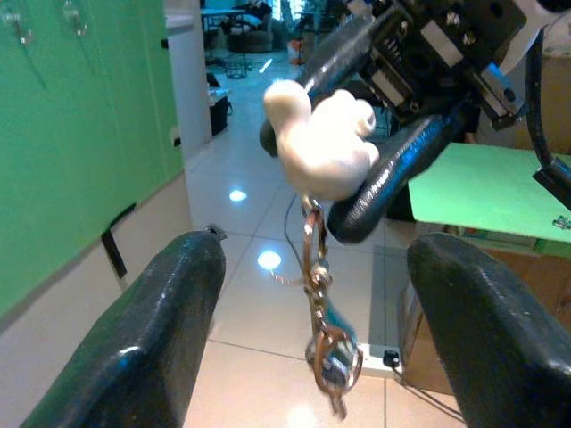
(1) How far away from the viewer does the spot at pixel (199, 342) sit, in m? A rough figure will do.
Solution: 0.08 meters.
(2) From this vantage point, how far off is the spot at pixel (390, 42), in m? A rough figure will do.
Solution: 0.14 meters.
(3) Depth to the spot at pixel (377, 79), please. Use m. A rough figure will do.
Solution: 0.15 meters.
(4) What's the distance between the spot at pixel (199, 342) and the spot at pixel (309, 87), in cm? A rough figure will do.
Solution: 9 centimeters.
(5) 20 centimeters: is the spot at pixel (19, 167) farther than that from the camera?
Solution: Yes.
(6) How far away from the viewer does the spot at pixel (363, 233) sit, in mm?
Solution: 111 millimeters.
